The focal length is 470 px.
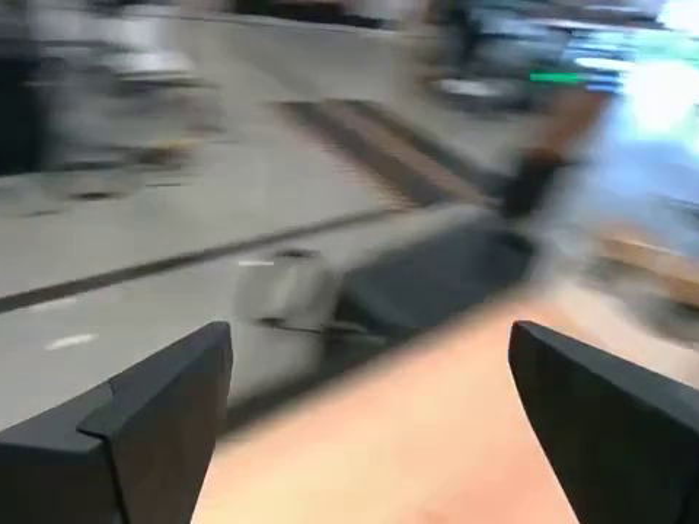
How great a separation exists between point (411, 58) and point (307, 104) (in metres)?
2.220

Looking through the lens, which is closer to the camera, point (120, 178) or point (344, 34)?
point (120, 178)

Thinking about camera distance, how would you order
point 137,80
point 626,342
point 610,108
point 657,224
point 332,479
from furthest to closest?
point 657,224
point 137,80
point 610,108
point 626,342
point 332,479

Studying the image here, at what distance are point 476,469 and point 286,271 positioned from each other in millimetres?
1459

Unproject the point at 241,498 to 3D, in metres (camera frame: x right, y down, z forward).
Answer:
(-0.071, 0.155, 0.302)

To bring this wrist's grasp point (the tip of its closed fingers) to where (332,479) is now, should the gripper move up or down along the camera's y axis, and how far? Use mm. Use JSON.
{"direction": "down", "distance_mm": 133}

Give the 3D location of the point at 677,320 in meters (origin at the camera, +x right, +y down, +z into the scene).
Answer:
(0.330, 0.060, 0.489)

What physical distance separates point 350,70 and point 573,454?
179.42 inches

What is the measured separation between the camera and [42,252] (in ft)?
5.158

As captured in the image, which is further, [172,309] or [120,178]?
[120,178]

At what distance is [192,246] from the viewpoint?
179.4cm

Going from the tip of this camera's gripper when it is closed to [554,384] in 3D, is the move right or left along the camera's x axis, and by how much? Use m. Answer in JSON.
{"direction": "right", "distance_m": 0.034}

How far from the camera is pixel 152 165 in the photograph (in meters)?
2.206

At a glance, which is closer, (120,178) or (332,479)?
(332,479)

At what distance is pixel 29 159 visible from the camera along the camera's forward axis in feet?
6.137

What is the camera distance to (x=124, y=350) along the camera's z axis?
1.346m

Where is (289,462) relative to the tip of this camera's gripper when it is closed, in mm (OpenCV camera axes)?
(-47, 122, 221)

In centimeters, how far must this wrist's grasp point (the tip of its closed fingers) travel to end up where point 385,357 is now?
33.7

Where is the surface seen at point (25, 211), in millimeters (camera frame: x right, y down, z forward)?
(-1232, -192, 1716)

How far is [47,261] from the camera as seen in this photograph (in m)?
1.547

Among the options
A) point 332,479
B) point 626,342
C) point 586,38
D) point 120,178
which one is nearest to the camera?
point 332,479

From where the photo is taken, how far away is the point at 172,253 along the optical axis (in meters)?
1.733

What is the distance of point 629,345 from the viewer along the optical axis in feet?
1.663

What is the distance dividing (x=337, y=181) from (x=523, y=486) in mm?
2245

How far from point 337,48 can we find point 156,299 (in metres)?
4.007

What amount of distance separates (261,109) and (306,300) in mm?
1842

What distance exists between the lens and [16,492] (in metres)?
0.043
